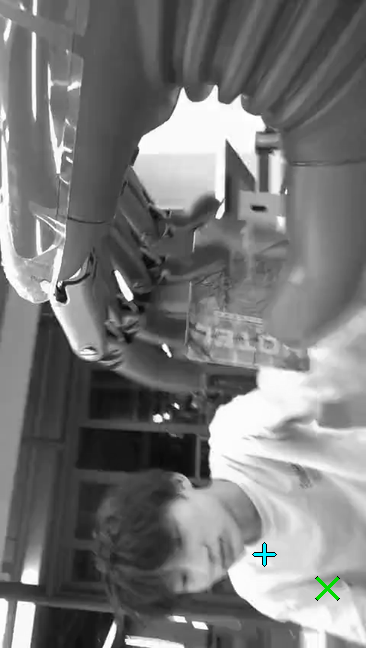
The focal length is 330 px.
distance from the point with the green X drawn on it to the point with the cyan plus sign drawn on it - 117 millimetres
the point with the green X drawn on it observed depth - 589 millimetres
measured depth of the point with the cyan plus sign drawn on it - 617 millimetres
